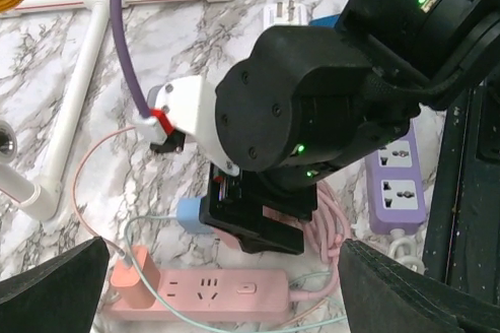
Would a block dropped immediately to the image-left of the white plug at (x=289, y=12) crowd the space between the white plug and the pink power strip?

yes

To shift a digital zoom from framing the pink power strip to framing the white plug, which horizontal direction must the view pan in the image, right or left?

right

